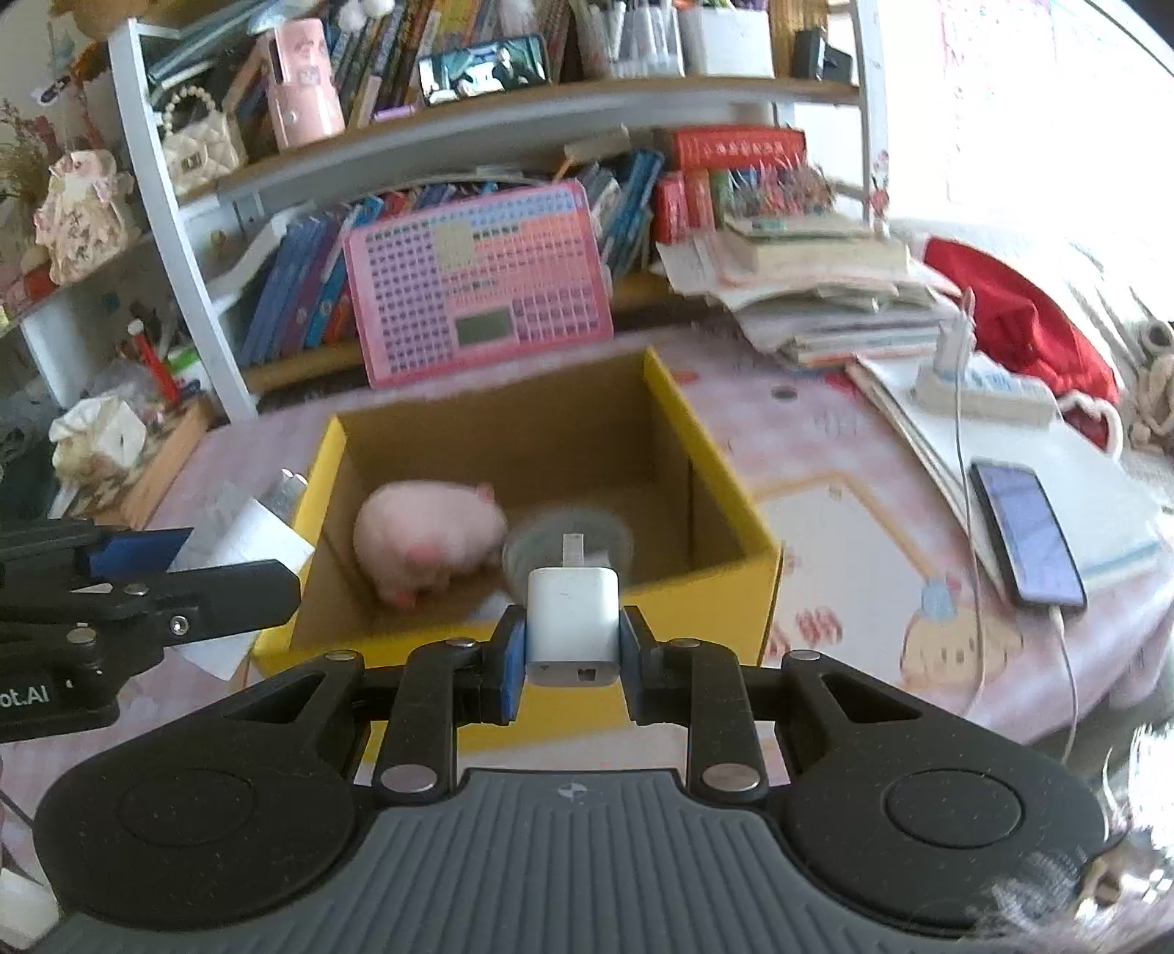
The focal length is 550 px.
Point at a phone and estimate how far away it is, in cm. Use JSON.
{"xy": [503, 64], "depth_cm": 51.0}
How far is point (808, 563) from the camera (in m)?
0.369
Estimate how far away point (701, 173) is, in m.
0.698
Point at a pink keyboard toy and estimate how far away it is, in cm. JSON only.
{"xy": [486, 279], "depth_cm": 66.0}
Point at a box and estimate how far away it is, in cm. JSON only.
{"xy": [609, 432], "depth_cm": 42.6}
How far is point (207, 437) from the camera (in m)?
0.681
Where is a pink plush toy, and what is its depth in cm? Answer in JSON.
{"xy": [422, 534], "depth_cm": 33.8}
